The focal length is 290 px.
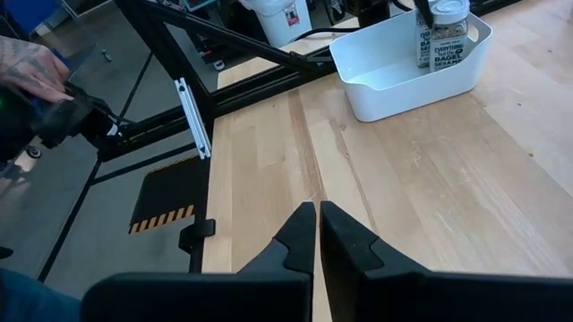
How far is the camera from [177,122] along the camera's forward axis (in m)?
0.607

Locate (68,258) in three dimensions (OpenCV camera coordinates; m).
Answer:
(-1.334, 0.580, 1.737)

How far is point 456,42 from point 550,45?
158 mm

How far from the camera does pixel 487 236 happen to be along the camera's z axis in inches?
11.32

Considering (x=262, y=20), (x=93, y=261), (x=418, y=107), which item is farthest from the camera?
(x=262, y=20)

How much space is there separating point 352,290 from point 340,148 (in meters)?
0.373

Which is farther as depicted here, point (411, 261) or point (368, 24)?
point (368, 24)

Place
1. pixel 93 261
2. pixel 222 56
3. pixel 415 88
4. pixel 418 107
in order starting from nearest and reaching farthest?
pixel 415 88, pixel 418 107, pixel 93 261, pixel 222 56

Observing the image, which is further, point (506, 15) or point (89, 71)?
point (89, 71)

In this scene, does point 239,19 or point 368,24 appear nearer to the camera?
point 368,24

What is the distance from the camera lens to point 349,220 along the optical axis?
0.086m

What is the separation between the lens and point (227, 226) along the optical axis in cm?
41.1

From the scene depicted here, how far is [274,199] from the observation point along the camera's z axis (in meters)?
0.413

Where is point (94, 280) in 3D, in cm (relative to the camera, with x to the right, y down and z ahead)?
(-104.5, 63.5, 154.3)

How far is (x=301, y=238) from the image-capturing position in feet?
0.241

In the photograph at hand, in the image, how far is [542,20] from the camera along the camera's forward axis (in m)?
0.452

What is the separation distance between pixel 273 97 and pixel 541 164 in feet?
1.401

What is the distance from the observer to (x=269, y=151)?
0.481m

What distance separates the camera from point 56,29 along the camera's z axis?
4.345 m

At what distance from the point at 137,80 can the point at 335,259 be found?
3531 mm

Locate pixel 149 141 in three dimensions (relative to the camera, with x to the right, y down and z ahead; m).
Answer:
(-0.304, -0.046, 0.633)

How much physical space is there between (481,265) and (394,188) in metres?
0.120
